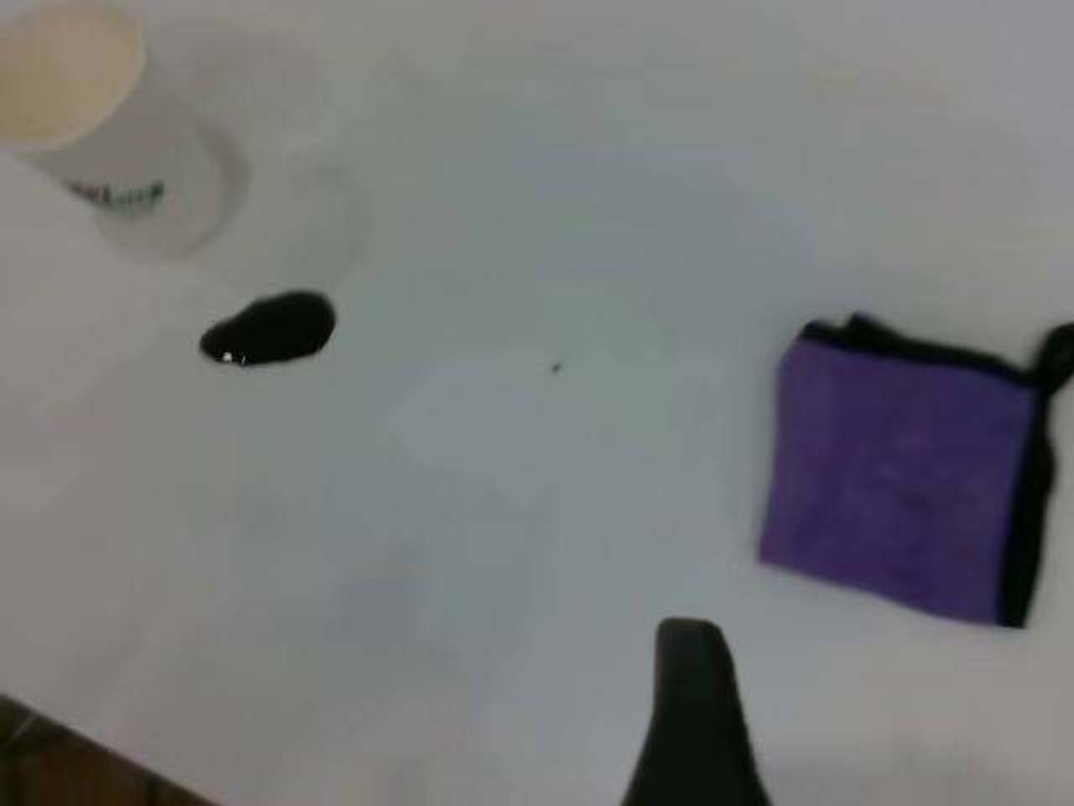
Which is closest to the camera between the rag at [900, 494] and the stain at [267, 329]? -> It looks like the rag is nearer.
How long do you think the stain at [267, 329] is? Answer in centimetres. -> I make the stain at [267, 329] about 7.2 centimetres.
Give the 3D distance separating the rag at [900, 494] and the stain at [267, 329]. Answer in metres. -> I'd say 0.317 metres.
